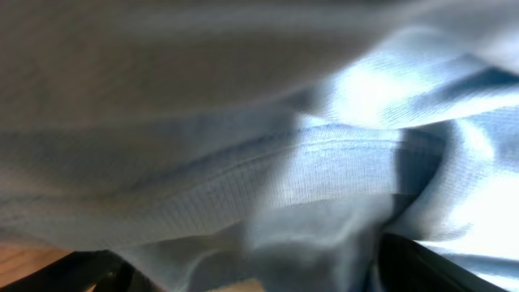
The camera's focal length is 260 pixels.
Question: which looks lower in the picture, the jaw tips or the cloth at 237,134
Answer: The jaw tips

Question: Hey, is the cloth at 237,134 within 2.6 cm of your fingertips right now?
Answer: No

